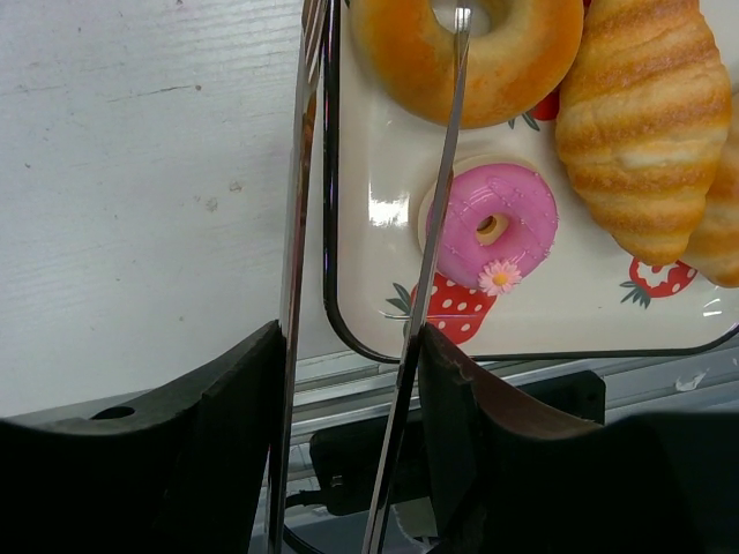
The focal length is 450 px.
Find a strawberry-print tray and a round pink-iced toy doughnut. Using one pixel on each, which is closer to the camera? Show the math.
Strawberry-print tray: at (591, 302), depth ≈ 27.5 cm
Round pink-iced toy doughnut: at (499, 231), depth ≈ 23.1 cm
Comparison: 23.1 < 27.5
Closer: round pink-iced toy doughnut
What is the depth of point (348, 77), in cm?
21.0
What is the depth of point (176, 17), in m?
0.198
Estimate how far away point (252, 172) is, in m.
0.227
